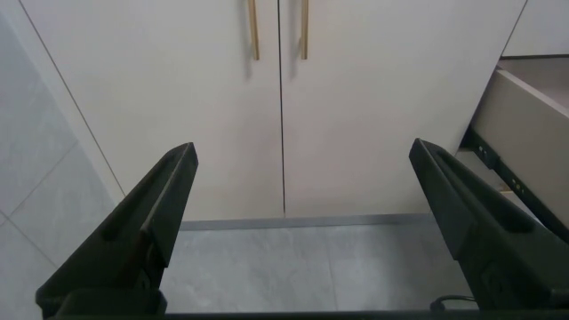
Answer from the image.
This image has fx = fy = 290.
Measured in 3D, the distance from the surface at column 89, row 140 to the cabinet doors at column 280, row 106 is 42.1 cm.
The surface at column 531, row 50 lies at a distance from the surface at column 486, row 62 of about 7.7 cm.
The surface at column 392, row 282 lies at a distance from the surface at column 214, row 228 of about 54.1 cm.
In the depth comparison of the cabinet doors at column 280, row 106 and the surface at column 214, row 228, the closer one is the cabinet doors at column 280, row 106.
